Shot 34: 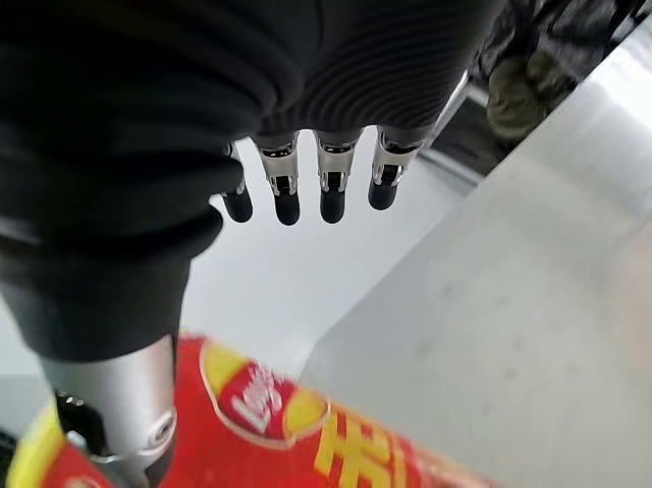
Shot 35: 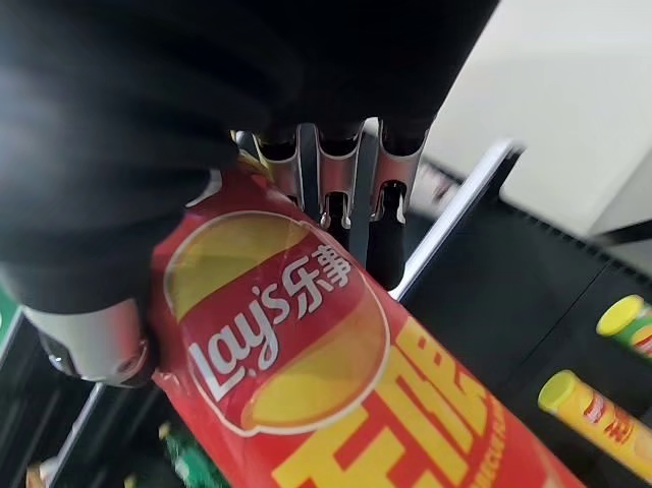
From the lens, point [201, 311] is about 0.08 metres away.
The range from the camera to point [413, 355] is 0.08 metres.
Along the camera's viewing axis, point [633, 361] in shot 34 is 0.19 metres out.
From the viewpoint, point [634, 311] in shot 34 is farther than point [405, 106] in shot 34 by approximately 0.12 metres.
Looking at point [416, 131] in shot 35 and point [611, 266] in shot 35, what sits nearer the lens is point [416, 131] in shot 35.
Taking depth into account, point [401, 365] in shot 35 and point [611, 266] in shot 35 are 0.70 metres apart.
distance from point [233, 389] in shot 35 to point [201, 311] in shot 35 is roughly 0.02 metres
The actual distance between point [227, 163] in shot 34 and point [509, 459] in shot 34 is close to 0.28 metres.
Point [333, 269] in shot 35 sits 0.09 metres from the camera.
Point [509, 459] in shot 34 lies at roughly 0.23 metres from the camera.
